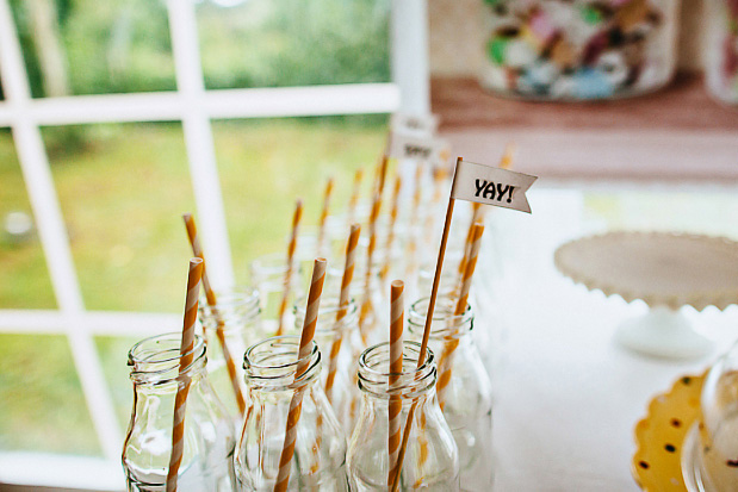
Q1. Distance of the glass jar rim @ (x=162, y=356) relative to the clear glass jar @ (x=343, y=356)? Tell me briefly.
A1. It comes to 0.125 metres.

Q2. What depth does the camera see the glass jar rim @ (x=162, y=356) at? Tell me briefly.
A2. Looks like 0.563 metres.

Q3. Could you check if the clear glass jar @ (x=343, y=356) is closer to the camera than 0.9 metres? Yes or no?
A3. yes

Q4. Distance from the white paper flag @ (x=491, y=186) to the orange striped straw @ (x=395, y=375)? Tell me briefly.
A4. They're about 0.115 metres apart.

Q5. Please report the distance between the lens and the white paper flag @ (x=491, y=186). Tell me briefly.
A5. Close to 0.546 metres.

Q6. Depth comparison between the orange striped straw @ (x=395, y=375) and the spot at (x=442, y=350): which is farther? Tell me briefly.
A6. The spot at (x=442, y=350) is the more distant one.

